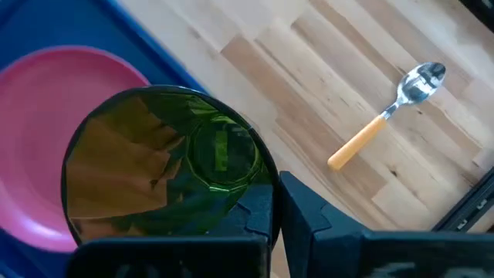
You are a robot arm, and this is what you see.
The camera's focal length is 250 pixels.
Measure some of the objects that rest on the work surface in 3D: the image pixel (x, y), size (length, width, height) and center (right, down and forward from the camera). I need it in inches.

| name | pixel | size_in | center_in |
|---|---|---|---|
| spoon with orange handle | [424, 80] | [7.7, 1.6, 0.7] | [7.2, -1.2, 13.0] |

